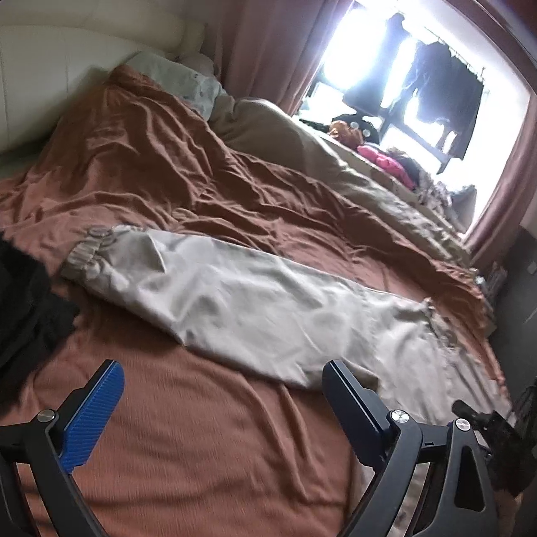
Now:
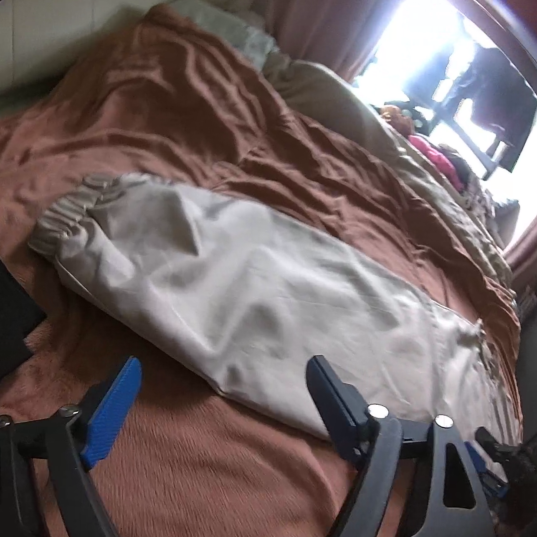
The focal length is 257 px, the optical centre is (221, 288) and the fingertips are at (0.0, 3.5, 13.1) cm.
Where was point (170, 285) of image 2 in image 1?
[149, 288]
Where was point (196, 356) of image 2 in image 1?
[166, 323]
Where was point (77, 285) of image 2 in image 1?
[98, 292]
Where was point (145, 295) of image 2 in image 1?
[137, 294]
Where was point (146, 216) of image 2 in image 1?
[131, 252]
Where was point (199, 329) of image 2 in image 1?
[167, 310]
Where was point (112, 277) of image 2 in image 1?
[118, 286]
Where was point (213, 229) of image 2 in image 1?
[173, 257]
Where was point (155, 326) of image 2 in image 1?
[144, 308]
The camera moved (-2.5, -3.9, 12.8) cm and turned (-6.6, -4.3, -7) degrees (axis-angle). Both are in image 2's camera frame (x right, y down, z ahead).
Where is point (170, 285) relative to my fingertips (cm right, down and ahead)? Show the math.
In image 1: (149, 288)
Lens distortion: small
Without the rotation = (149, 288) rotated by (6.6, 4.3, 7) degrees = (171, 251)
Shift in y = 251 - 285 = -34 px
Pixels from centre = 251 - 288 = -37 px
Depth = (focal length * move down - pixels from centre * move ahead) / shift = (257 * (-3.9) - (-37) * 12.8) / (-34) = (-1002.3 - (-473.6)) / (-34) = -528.7 / (-34) = 15.6 cm
Right of the camera = (x - centre x) * depth / focal length = (170 - 221) * 15.6 / 257 = -3.1 cm
Down from the camera = (y - centre y) * depth / focal length = (285 - 288) * 15.6 / 257 = -0.2 cm
Offset = (right, down, depth) - fingertips = (-3.1, -0.2, 15.6) - (0.0, 3.5, 13.1) = (-3.1, -3.7, 2.5) cm
Between the fingers? no
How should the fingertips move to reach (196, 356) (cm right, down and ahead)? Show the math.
In image 1: (166, 323)
Lens distortion: small
Without the rotation = (166, 323) rotated by (6.6, 4.3, 7) degrees = (184, 287)
Shift in y = 287 - 356 = -69 px
Pixels from centre = 287 - 288 = -1 px
Depth = (focal length * move down - pixels from centre * move ahead) / shift = (257 * (-3.9) - (-1) * 12.8) / (-69) = (-1002.3 - (-12.8)) / (-69) = -989.5 / (-69) = 14.3 cm
Right of the camera = (x - centre x) * depth / focal length = (196 - 221) * 14.3 / 257 = -1.4 cm
Down from the camera = (y - centre y) * depth / focal length = (356 - 288) * 14.3 / 257 = 3.8 cm
Offset = (right, down, depth) - fingertips = (-1.4, 3.8, 14.3) - (0.0, 3.5, 13.1) = (-1.4, 0.3, 1.2) cm
Between the fingers? maybe
